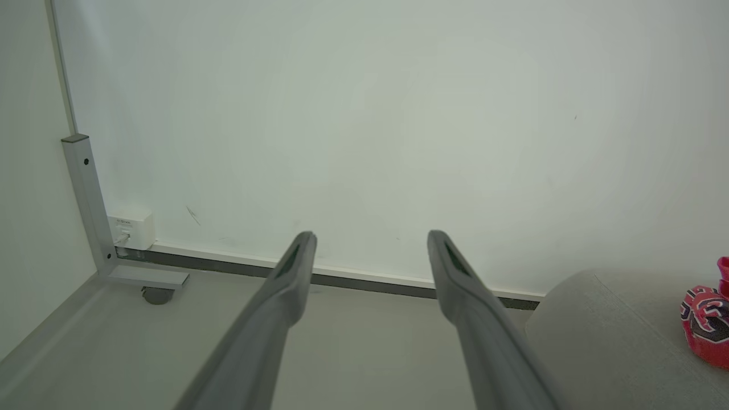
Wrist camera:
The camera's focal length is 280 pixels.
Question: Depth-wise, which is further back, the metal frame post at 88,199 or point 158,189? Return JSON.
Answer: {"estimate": "point 158,189"}

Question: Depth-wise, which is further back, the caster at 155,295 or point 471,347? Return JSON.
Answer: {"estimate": "caster at 155,295"}

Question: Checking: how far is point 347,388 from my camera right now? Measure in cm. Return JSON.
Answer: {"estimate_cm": 57.4}

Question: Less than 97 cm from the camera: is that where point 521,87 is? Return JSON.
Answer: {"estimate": true}

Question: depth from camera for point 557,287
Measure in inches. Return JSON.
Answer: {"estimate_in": 24.1}

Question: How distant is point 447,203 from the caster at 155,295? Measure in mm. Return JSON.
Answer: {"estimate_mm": 740}

